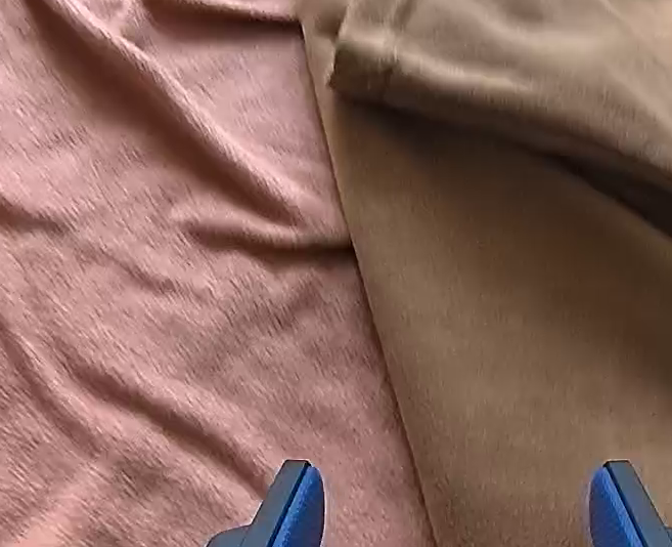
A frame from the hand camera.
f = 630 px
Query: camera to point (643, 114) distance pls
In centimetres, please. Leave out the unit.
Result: 18
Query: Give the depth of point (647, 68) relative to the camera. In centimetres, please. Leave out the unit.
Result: 21
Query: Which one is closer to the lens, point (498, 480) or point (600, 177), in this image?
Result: point (498, 480)
